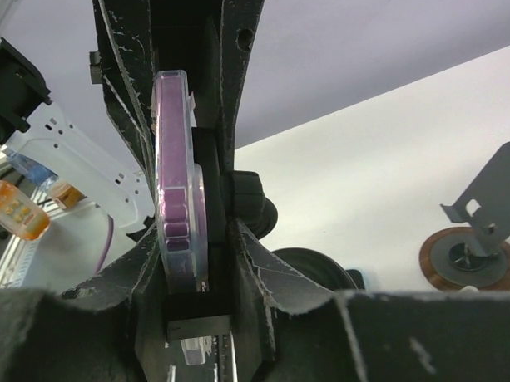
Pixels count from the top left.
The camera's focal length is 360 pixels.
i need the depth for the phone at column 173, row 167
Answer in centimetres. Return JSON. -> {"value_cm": 10.3}
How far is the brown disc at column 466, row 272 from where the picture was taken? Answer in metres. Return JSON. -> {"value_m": 0.394}
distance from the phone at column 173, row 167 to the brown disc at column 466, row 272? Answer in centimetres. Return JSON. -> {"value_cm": 43.0}
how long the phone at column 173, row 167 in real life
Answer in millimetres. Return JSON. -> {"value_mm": 78}
